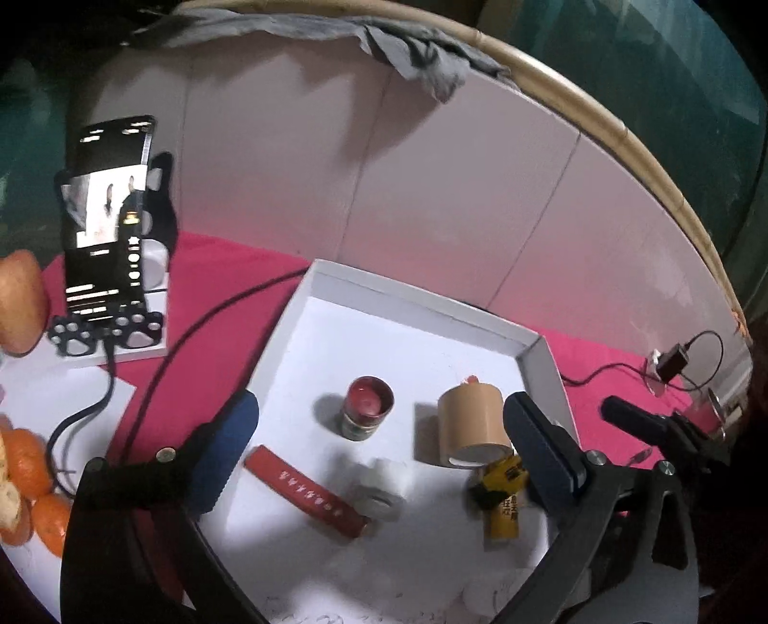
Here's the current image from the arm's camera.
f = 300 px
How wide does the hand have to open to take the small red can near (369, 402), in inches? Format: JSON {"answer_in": 1.0}
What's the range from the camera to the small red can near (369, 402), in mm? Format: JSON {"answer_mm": 172}
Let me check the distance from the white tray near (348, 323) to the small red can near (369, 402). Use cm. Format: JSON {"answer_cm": 10.8}
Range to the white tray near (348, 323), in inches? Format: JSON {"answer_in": 10.5}
